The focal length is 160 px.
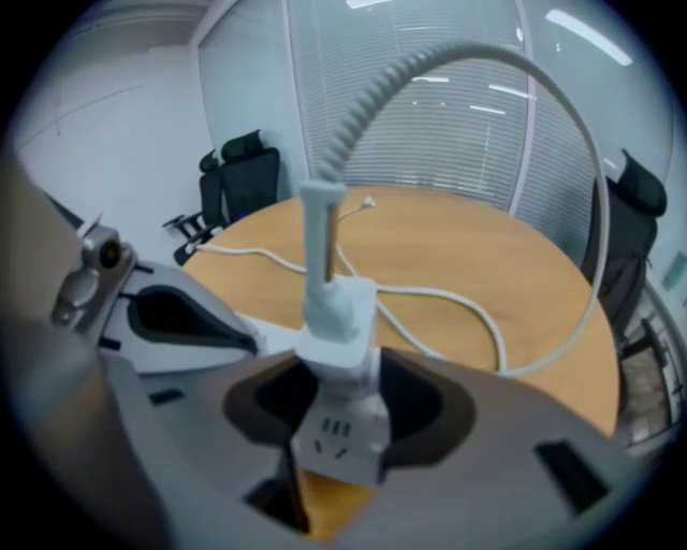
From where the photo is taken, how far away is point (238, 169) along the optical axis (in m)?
0.868

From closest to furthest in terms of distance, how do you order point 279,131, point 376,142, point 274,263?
point 274,263
point 376,142
point 279,131

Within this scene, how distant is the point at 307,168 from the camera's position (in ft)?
2.779

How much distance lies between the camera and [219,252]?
31.4 centimetres

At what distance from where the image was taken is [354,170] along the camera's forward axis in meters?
0.763

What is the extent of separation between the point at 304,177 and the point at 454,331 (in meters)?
1.087

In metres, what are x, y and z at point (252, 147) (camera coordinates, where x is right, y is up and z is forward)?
(-0.595, 0.781, 0.790)

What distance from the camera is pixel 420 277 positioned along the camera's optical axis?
0.208 m

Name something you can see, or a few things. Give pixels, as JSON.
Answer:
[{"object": "power strip", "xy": [334, 443]}]

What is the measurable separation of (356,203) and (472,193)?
54.9 cm

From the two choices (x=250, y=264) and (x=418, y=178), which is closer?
(x=250, y=264)

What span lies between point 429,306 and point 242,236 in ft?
1.425

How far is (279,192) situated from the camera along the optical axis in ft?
3.554

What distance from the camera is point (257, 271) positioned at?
0.806 ft

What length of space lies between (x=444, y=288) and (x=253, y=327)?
224mm

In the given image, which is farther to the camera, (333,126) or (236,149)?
(236,149)

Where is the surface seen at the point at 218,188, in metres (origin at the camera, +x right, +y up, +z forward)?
(-1.037, 0.668, 1.020)

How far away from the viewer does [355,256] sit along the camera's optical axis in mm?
257
